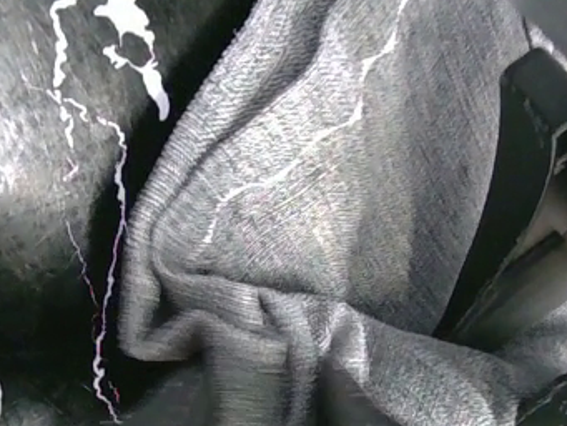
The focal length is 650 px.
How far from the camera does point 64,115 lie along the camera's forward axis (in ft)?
0.406

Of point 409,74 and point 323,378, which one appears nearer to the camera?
point 323,378

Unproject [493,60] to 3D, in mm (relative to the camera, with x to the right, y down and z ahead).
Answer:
(62, -45, 197)

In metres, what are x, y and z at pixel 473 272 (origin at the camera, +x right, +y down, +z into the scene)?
(0.051, 0.016, 0.173)

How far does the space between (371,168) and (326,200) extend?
1.8cm

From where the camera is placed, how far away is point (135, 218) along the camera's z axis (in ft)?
0.449

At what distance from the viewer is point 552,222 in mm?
156

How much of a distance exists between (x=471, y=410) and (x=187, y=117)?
3.87 inches

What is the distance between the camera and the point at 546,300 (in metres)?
0.187

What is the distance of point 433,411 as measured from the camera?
0.155 meters

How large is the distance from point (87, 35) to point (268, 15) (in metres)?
0.041

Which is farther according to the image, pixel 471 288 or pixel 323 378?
pixel 471 288

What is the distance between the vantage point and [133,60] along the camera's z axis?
5.18 inches

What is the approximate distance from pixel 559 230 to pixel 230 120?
85 mm

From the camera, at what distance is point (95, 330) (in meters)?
0.136

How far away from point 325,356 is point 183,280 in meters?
0.038

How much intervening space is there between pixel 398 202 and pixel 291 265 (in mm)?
43

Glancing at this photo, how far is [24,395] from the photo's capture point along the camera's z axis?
5.03 inches

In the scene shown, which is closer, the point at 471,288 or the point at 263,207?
the point at 263,207

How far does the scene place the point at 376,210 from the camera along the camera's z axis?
0.592ft

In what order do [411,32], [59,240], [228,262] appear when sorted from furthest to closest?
[411,32]
[228,262]
[59,240]

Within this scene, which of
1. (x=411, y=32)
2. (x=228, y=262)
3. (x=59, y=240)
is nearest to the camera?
(x=59, y=240)

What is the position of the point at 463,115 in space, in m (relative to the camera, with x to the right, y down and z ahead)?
(0.053, -0.028, 0.196)
